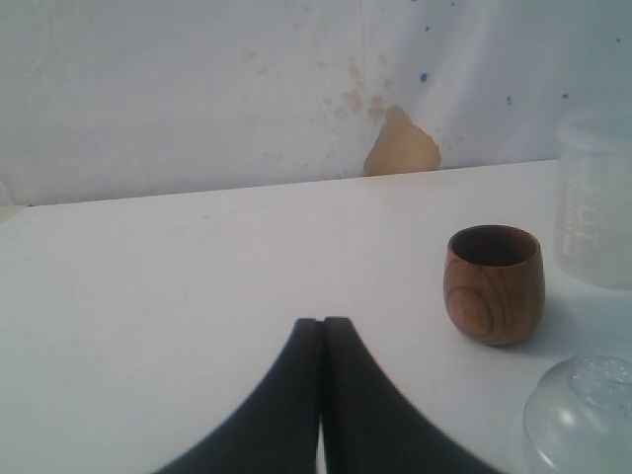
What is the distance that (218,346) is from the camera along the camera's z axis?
16.27 inches

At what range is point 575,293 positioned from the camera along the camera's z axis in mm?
418

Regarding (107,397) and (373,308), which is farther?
(373,308)

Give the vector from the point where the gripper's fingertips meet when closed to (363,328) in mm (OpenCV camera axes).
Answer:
(40, 63, 291)

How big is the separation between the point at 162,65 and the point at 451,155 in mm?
428

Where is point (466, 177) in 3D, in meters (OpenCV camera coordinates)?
(0.210, -0.053, 0.672)

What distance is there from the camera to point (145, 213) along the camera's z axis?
700mm

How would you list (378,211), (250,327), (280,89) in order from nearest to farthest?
(250,327) → (378,211) → (280,89)

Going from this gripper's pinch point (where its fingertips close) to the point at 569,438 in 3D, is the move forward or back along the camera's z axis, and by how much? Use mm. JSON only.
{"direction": "forward", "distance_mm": 171}

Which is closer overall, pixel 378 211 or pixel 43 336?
pixel 43 336

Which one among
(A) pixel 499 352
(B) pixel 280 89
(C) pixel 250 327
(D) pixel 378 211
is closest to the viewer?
(A) pixel 499 352

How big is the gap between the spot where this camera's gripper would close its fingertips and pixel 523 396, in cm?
26.6

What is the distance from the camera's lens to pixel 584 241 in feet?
1.389

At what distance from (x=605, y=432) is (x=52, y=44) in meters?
0.754

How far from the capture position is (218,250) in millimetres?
569

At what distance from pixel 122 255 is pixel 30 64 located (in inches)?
12.95

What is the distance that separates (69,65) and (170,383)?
1.691ft

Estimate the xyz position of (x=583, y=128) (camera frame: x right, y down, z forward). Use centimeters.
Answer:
(22.8, -7.4, 41.7)

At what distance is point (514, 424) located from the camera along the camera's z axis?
1.016 feet

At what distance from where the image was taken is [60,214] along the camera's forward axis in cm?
73.7

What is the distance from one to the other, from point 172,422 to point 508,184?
0.492 meters

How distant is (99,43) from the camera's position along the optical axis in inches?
26.50

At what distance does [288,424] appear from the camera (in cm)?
7.2

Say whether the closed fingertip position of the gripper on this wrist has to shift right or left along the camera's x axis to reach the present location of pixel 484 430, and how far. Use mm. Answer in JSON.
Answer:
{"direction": "right", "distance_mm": 105}

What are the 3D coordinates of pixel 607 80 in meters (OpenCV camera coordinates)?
(0.382, -0.176, 0.640)

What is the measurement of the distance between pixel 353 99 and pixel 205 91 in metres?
0.208

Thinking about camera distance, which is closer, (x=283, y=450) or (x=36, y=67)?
(x=283, y=450)
